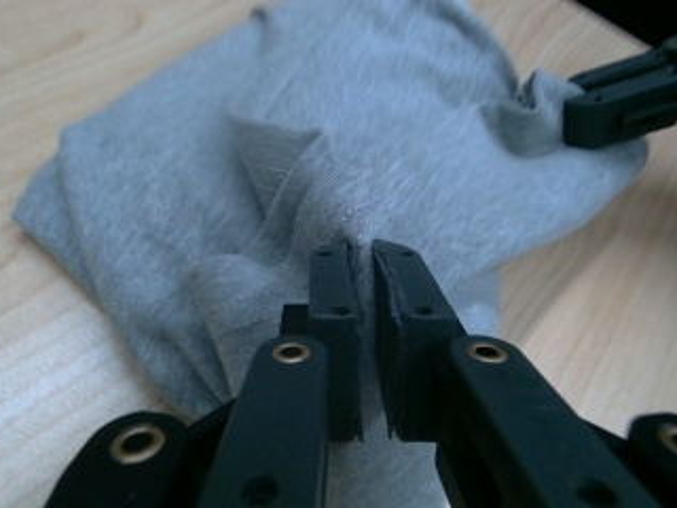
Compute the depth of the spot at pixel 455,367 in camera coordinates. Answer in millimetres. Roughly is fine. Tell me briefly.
Its depth is about 69 mm.
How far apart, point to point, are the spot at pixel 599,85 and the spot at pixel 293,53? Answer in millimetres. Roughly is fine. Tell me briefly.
That's roughly 130 mm.
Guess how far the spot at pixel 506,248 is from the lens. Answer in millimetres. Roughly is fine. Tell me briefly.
About 139 mm.
